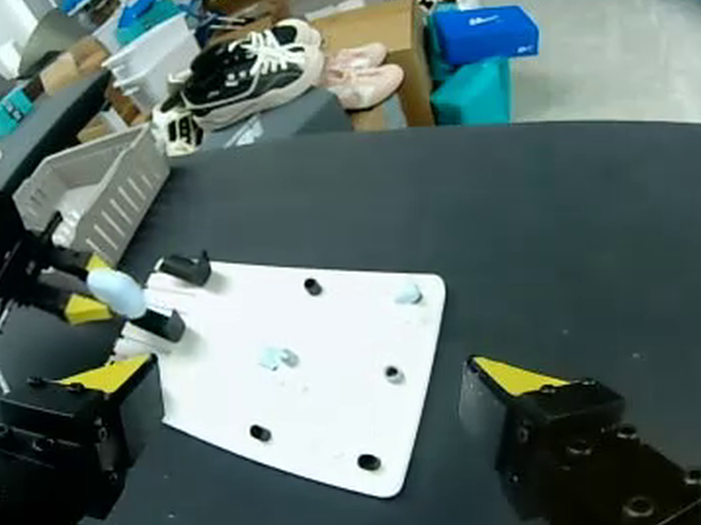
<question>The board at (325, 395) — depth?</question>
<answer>27.4 cm</answer>
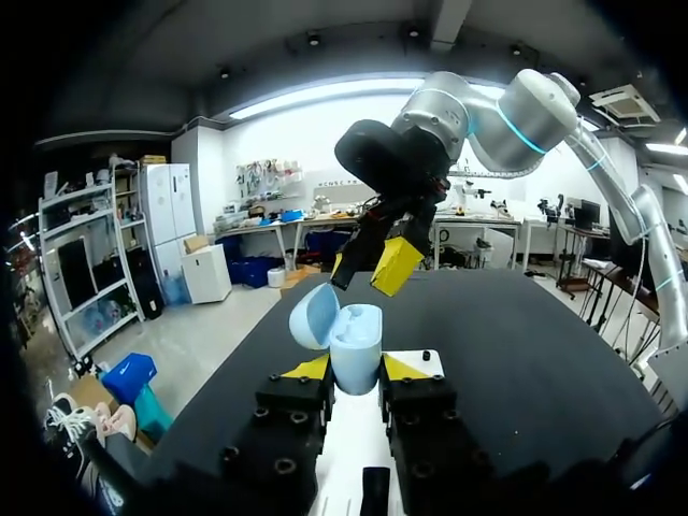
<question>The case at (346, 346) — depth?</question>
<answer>9.5 cm</answer>
